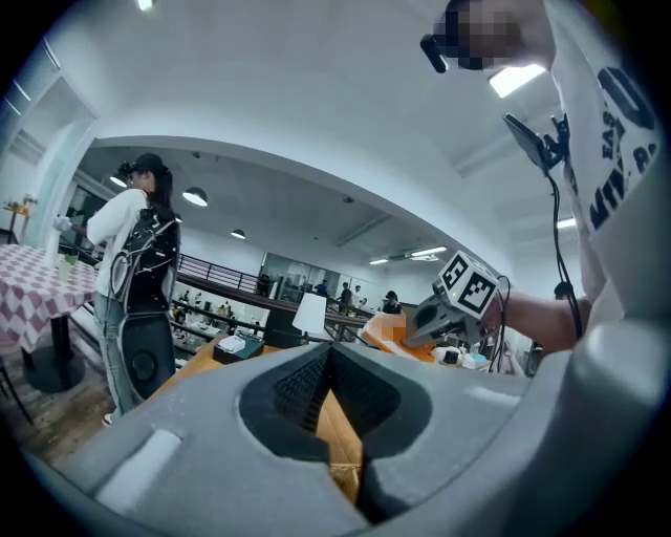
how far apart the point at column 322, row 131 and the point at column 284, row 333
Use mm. 1949 millimeters
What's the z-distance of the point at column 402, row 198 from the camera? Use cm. 154.4 centimeters
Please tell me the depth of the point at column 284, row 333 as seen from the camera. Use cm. 111.6 centimeters
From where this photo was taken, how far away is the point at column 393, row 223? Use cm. 424.3 centimeters
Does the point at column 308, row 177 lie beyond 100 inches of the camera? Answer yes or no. No
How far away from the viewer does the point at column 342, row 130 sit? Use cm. 144.5 centimeters
